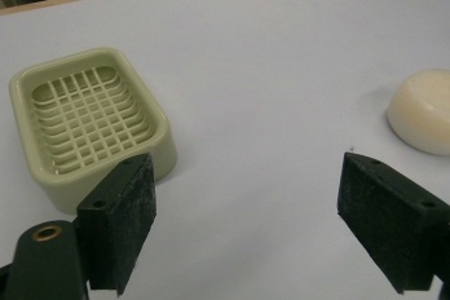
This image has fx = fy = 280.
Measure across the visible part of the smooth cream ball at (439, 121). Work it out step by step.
Actual span ≈ 6.5 cm
Edge pixels: (439, 70), (439, 154)
Span in the image = 154 − 70 = 84 px
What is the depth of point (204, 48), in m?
0.288
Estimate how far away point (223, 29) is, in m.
0.312
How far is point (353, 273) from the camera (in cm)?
15.6
